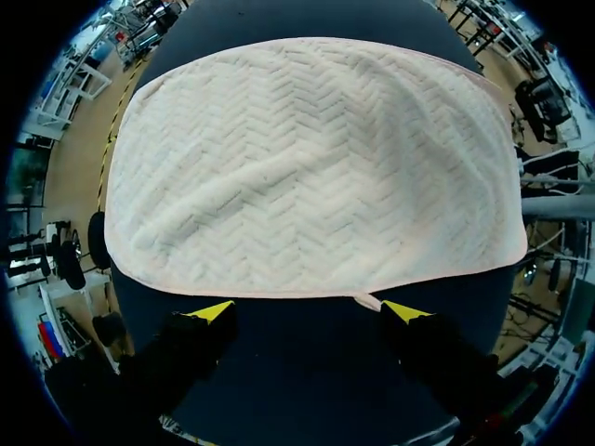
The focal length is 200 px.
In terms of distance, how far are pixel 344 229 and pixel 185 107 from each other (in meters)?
0.240

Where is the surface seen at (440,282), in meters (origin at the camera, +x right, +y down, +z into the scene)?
(0.160, 0.062, 0.188)

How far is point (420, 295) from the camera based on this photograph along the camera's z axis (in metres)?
0.188

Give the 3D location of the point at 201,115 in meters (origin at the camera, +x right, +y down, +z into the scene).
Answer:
(-0.120, -0.132, 0.177)

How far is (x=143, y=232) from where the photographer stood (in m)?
0.178

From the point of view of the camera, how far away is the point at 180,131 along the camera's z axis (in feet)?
0.578

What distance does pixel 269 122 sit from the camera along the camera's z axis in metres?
0.175

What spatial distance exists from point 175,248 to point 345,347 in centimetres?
21.8

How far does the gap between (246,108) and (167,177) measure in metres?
0.117

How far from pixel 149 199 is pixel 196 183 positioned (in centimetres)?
7.4

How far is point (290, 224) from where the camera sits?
0.181m

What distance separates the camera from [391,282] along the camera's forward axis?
0.600 ft

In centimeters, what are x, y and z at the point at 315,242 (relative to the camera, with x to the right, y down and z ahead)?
(1.0, 1.2, 18.2)

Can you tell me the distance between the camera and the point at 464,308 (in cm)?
18.8

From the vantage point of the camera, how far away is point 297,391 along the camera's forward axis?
0.629ft

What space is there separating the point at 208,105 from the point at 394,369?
39.9 centimetres

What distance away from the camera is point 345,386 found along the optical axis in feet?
0.623

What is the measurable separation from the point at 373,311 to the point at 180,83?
38.1 cm
